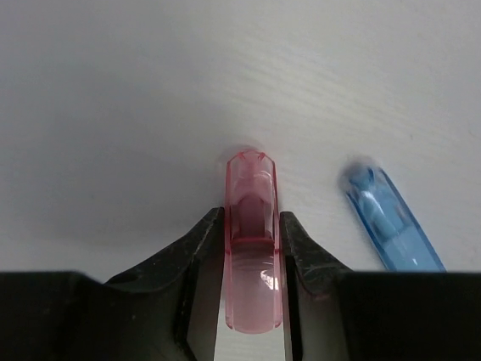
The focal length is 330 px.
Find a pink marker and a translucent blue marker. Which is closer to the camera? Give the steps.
Pink marker: at (251, 216), depth ~ 13.9 cm
Translucent blue marker: at (402, 245), depth ~ 16.2 cm
Compare the depths: 13.9 < 16.2
Closer: pink marker
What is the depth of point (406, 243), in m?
0.162
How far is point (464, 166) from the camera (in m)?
0.171
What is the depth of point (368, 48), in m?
0.138
